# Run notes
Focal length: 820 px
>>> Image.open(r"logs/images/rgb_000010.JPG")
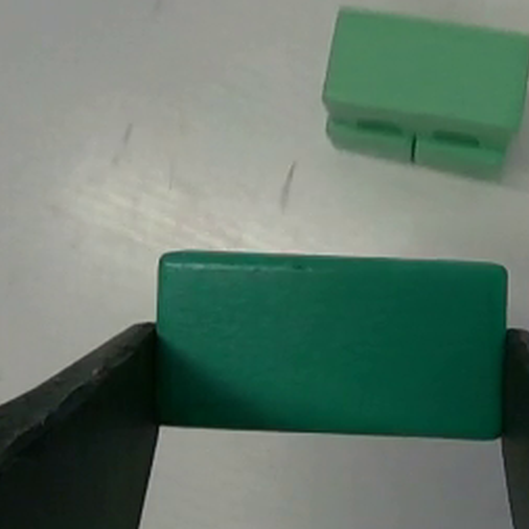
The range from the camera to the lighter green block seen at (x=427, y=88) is 9.5 inches.
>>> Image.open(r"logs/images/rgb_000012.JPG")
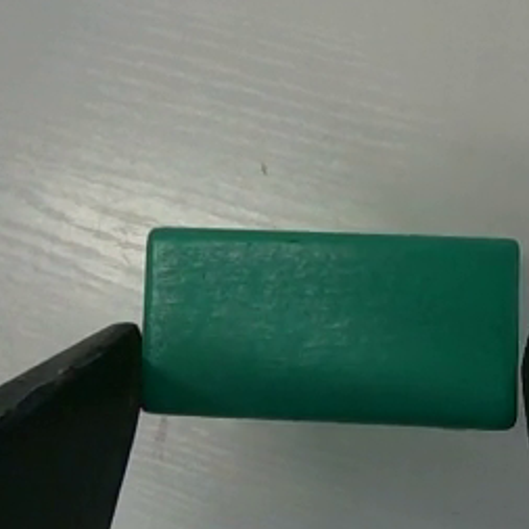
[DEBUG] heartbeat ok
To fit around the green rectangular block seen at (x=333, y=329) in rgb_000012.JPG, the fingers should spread 1.2 inches.
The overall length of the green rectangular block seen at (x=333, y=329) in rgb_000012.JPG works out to 2.3 inches.
